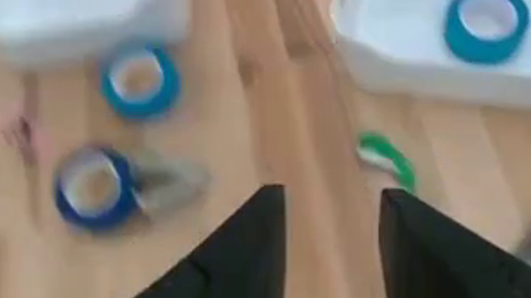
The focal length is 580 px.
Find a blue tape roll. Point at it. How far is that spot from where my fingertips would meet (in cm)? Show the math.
Where the fingertips would meet: pixel (336, 209), depth ≈ 10.9 cm
Blue tape roll: pixel (479, 51), depth ≈ 44.3 cm
Forward = object depth - fingertip depth = 44.3 - 10.9 = 33.4 cm
Right of the fingertips ≈ 14.2 cm
Down from the fingertips ≈ -6.4 cm
Total distance = √(forward² + right² + down²) = √(33.4² + 14.2² + (-6.4)²) = 36.9 cm
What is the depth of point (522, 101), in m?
0.431
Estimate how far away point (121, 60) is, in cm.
49.2
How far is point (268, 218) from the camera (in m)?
0.090
